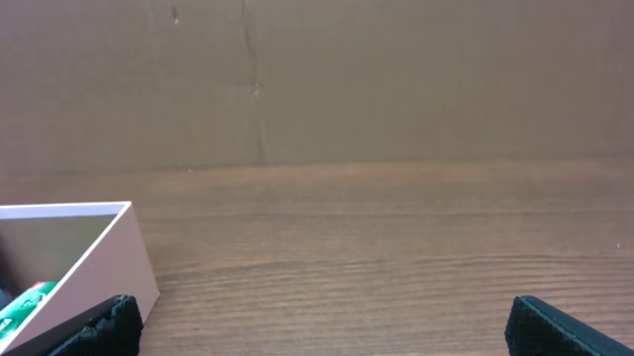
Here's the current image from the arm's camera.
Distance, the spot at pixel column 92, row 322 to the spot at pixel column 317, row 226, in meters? 0.394 m
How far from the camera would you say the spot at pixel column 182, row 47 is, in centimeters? 55.8 cm
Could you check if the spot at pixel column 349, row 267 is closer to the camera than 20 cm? no
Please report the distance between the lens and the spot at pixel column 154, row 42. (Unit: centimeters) 55.6 cm
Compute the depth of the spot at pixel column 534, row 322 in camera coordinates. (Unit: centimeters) 8.2 cm
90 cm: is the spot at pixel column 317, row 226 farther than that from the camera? no
